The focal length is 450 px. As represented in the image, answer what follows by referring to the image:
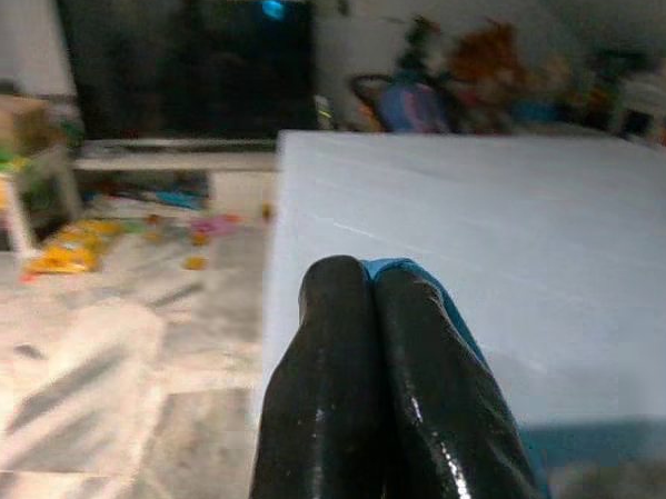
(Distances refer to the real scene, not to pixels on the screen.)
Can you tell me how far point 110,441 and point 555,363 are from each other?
1112mm

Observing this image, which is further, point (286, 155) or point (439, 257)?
point (286, 155)

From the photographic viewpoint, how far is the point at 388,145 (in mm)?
936

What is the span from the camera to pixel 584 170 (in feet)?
2.80

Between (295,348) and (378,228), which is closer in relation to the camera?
(295,348)

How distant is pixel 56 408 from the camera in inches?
46.99

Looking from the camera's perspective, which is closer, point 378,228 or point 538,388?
point 538,388

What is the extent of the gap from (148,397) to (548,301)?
1.13 metres

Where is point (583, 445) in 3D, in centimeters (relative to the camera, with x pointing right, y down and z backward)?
(16.4, 12.8, -29.7)

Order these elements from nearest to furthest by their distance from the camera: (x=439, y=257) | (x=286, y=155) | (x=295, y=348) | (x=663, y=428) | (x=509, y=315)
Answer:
(x=295, y=348)
(x=663, y=428)
(x=509, y=315)
(x=439, y=257)
(x=286, y=155)

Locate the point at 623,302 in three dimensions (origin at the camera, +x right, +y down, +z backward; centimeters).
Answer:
(26.7, 4.9, -41.6)

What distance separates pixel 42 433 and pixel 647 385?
128.4cm

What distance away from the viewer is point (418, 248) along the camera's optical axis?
1.674ft

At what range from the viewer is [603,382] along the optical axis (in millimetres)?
324

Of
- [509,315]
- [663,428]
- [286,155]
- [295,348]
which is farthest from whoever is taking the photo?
[286,155]

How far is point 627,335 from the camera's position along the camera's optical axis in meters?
0.37

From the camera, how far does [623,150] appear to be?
3.166ft

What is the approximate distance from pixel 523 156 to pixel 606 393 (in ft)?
2.23

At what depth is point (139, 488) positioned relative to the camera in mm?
1006

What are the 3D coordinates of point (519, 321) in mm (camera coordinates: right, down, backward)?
(161, 62, -390)

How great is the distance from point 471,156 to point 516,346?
1.980ft

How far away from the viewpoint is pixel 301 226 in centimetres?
55.8

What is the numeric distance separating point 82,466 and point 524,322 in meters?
1.08
